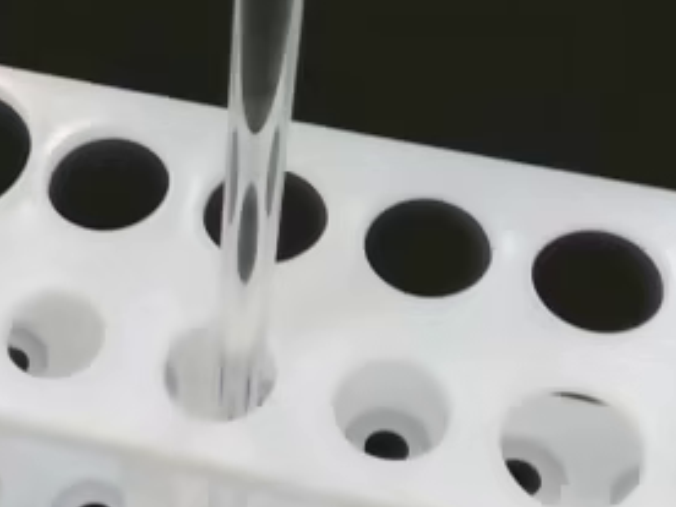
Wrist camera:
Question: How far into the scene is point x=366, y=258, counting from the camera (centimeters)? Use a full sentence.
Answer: Along the camera's viewing axis, point x=366, y=258 is 25.4 centimeters out.

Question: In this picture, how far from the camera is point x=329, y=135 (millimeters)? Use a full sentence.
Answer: Seen from the camera, point x=329, y=135 lies at a depth of 267 millimeters.

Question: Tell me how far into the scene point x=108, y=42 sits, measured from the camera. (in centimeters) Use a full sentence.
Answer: Looking through the camera, point x=108, y=42 is about 39.0 centimeters away.

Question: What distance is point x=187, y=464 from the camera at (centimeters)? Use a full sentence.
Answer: Seen from the camera, point x=187, y=464 lies at a depth of 23.3 centimeters.

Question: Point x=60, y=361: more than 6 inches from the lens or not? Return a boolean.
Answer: True

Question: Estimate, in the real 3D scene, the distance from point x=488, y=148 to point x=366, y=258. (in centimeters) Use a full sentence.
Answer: The 3D distance between point x=488, y=148 and point x=366, y=258 comes to 13.1 centimeters.

